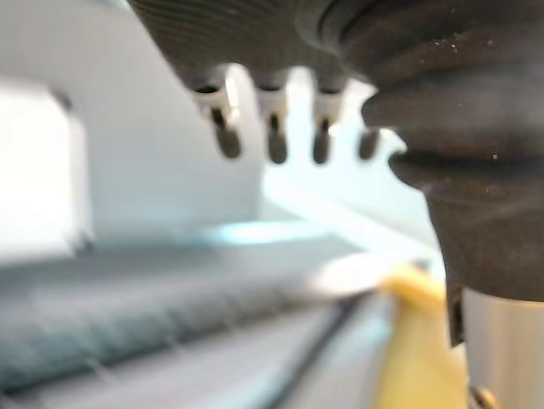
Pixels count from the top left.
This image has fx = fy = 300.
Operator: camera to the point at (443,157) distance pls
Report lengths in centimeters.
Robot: It's 7 centimeters away.
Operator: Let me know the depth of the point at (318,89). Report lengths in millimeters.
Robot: Its depth is about 115 millimeters.
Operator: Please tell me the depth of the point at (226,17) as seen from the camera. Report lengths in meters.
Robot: That's 0.08 meters.
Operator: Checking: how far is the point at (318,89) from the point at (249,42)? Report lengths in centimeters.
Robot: Somewhere around 4 centimeters.
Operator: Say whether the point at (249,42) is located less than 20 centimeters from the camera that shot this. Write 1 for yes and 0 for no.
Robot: 1
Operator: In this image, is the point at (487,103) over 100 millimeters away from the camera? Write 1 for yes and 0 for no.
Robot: 0
